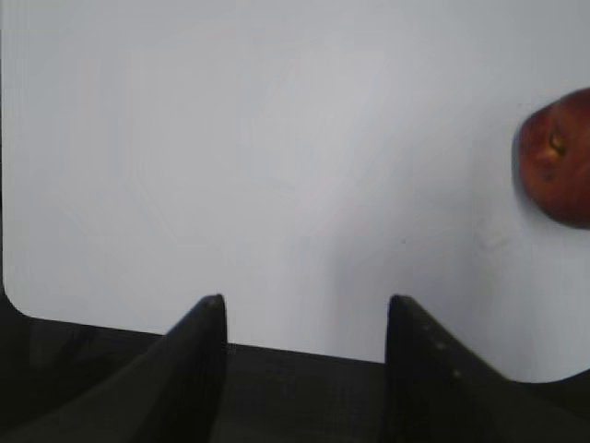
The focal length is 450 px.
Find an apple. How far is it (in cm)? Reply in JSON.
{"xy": [558, 158], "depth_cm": 23.0}
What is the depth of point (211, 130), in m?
0.322
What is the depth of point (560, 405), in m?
0.283
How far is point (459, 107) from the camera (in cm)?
28.6
